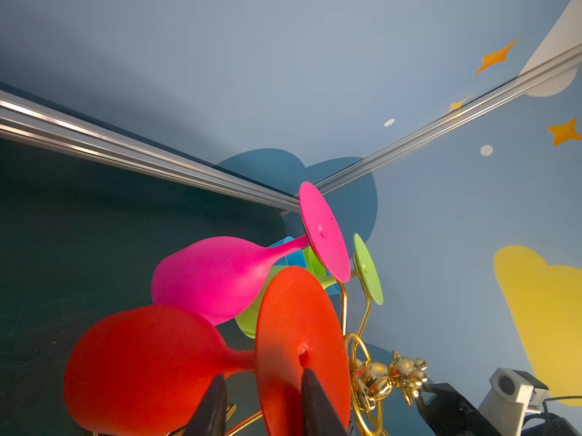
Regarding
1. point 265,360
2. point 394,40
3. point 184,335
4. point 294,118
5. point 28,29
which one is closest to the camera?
point 265,360

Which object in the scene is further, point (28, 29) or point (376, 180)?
point (376, 180)

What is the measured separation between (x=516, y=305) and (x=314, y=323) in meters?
0.78

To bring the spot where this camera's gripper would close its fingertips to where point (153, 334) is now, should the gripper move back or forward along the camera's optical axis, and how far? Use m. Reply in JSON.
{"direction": "forward", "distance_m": 0.044}

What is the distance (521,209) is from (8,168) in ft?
3.17

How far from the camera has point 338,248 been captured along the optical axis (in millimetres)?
200

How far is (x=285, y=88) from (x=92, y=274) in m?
0.37

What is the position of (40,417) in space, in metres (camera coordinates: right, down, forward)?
(-0.247, 0.182, 0.197)

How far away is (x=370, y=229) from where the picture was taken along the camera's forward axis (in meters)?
0.81

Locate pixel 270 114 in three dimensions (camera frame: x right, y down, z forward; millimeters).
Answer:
(-40, -165, 443)

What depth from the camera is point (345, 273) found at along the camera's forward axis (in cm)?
19.2

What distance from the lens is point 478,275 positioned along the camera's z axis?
2.264 ft

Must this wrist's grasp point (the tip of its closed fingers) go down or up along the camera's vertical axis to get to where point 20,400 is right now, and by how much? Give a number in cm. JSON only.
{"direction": "down", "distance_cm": 10.1}

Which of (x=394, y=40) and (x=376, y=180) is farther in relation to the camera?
(x=376, y=180)

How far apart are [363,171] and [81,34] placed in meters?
0.72

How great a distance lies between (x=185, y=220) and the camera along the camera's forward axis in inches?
18.17

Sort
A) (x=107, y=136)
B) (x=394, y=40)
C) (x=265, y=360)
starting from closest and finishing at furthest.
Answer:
(x=265, y=360)
(x=107, y=136)
(x=394, y=40)

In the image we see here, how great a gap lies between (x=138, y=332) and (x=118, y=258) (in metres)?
0.24

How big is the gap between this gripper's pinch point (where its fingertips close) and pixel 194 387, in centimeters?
5.5

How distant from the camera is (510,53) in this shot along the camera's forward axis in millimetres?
546

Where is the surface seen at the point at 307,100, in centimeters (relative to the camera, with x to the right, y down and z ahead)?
(2.4, -18.5, 44.5)

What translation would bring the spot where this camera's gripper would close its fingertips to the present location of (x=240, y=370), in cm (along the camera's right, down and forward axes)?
(-1.5, 1.4, 3.1)

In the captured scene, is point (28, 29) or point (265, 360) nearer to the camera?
point (265, 360)

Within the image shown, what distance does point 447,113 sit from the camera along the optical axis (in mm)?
711

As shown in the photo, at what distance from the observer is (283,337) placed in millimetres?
90

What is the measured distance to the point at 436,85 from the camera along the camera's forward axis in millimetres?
557

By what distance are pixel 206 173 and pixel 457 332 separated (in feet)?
2.47
